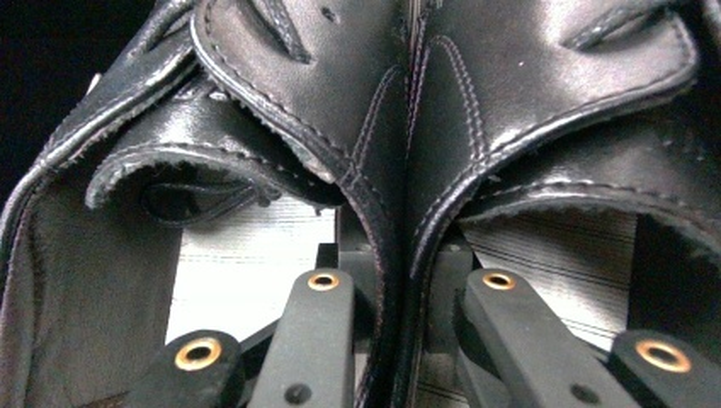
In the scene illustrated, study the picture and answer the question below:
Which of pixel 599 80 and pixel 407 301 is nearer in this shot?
pixel 599 80

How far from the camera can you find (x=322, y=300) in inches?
2.66

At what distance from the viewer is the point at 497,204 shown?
6.5cm

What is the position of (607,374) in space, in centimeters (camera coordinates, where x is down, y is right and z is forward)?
(2.3, 3.4, 5.0)

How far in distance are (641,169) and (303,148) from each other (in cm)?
5.7

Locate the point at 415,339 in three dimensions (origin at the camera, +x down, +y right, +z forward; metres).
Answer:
(0.031, 0.013, 0.084)

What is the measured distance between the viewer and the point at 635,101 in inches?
2.22

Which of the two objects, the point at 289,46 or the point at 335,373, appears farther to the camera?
the point at 289,46

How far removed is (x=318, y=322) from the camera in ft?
0.203

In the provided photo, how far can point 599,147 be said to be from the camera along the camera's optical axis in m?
0.062

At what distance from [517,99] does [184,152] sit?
0.061m

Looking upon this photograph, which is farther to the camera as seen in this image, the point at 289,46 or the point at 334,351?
the point at 289,46

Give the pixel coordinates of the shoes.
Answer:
(383, 128)

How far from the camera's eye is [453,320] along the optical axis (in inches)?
3.08

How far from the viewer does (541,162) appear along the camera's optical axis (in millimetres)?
64

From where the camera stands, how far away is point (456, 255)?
78 millimetres

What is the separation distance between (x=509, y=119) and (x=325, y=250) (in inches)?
2.03
